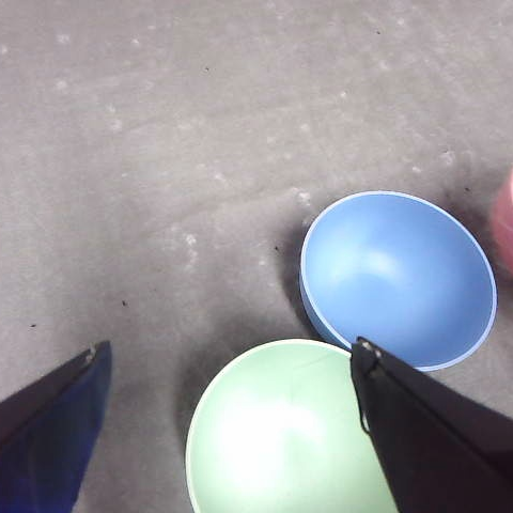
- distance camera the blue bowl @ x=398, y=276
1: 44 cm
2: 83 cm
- 1
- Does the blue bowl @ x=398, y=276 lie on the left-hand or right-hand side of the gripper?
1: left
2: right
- 2
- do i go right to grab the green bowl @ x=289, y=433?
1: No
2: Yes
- 2
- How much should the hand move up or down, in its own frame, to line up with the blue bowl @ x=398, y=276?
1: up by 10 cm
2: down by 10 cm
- 2
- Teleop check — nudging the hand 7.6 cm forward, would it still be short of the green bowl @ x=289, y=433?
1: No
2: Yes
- 2
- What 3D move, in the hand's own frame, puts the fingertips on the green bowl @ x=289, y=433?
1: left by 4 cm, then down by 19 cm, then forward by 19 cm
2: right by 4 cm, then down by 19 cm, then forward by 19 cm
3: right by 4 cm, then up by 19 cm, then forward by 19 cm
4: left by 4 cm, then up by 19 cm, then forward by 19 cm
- 2
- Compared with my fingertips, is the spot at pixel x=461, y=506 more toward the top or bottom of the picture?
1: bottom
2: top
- 1
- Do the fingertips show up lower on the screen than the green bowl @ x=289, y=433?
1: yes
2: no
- 2
